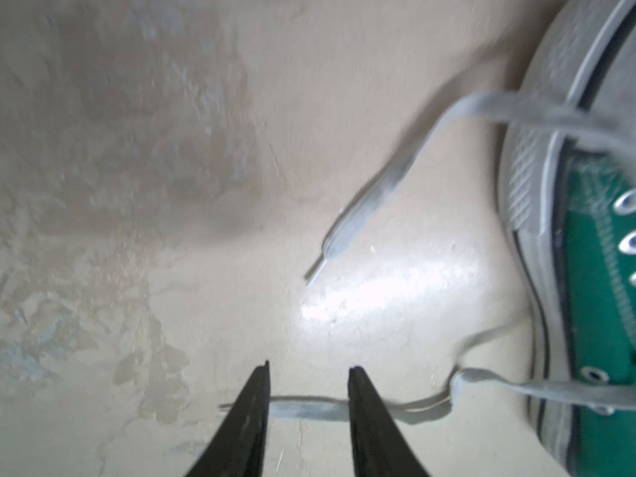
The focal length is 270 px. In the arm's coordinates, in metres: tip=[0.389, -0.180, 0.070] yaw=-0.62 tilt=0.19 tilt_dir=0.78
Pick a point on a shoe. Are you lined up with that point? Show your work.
Shoe: at (619, 58)
Spot straight below the gripper: (304, 297)
Error right in the picture: about 0.101 m
Error up in the picture: about 0.099 m
Picture right, in the arm's axes = (cos(yaw), sin(yaw)) = (cos(-0.62), sin(-0.62)) = (0.814, -0.581)
Picture up, in the arm's axes = (-sin(yaw), cos(yaw)) = (0.581, 0.814)
Move = error right * picture right + error up * picture up = 0.101 * (0.814, -0.581) + 0.099 * (0.581, 0.814) = (0.140, 0.022) m
New position = tip + move = (0.389, -0.180) + (0.140, 0.022) = (0.529, -0.158) m
Length of the move = sqrt(0.140^2 + 0.022^2) = 0.142 m
Lined up (within 0.02 m)? 0.142 >= 0.02, so no
